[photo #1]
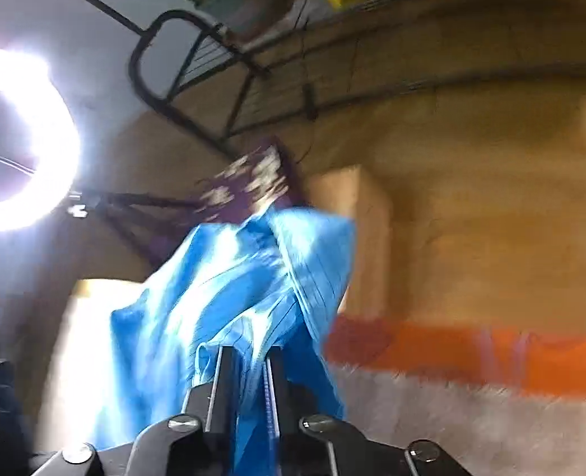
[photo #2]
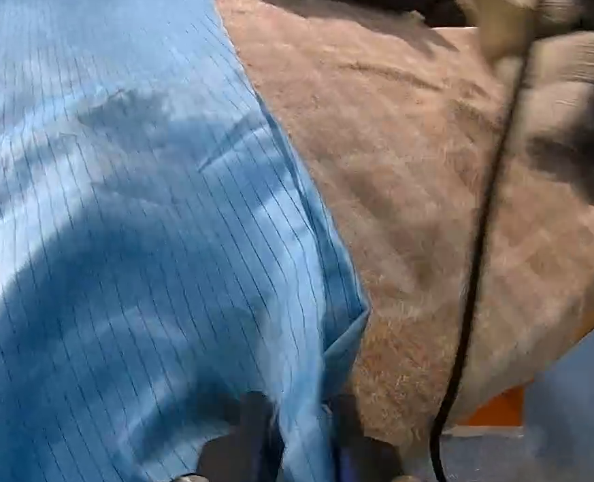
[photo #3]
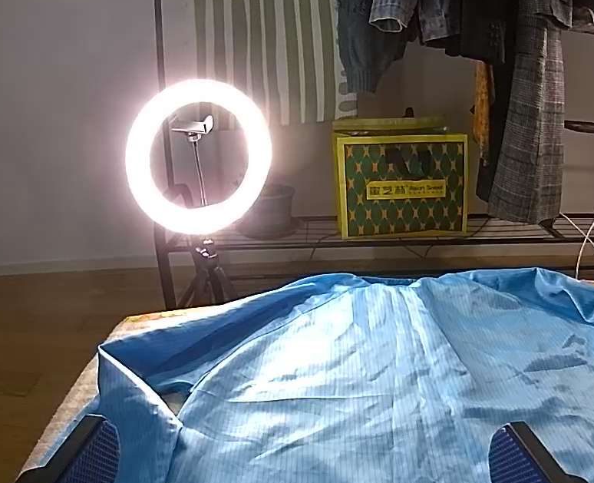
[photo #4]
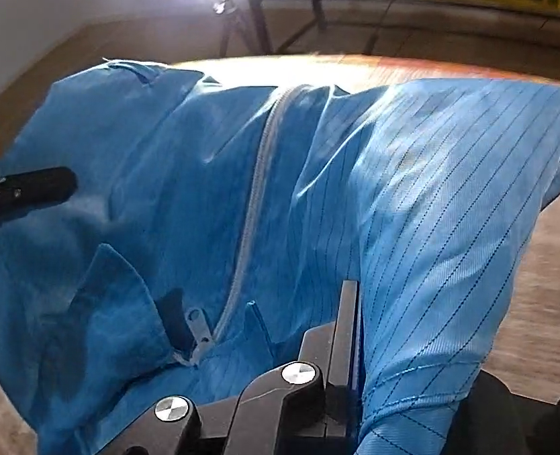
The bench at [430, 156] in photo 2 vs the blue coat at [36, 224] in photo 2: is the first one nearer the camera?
No
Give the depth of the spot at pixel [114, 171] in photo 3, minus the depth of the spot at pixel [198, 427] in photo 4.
1613 mm
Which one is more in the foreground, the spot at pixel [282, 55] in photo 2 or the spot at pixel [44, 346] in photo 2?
The spot at pixel [44, 346] in photo 2
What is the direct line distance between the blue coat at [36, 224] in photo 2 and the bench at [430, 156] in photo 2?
217 mm
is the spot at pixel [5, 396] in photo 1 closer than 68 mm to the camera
No
